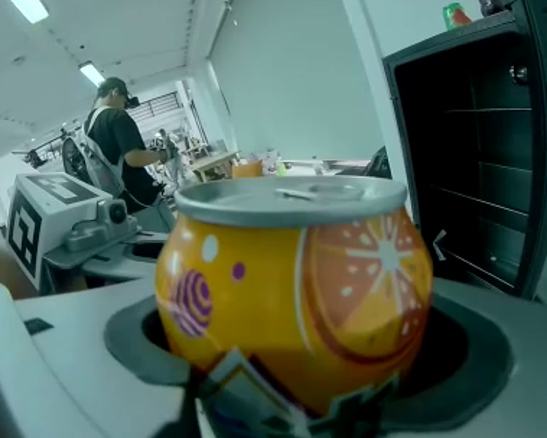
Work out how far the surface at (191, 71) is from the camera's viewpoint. It's 12 ft away.
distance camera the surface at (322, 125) Maybe 5 ft.
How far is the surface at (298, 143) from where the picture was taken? Somewhere near 7 ft.
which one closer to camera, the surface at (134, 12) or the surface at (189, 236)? The surface at (189, 236) is closer to the camera.
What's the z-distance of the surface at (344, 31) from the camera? Somewhere near 3 ft.
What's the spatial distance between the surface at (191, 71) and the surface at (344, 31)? Roughly 13 ft.
